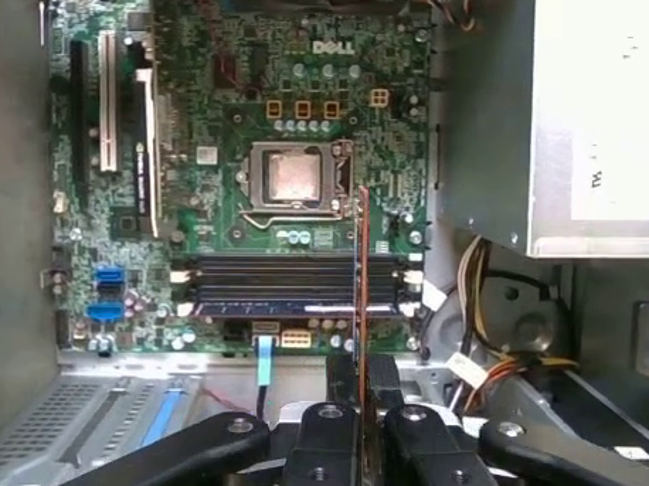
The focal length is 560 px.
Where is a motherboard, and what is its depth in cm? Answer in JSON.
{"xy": [220, 133], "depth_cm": 36.5}
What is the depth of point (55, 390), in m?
0.36
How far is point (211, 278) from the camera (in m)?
0.37
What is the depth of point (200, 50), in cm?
36.0
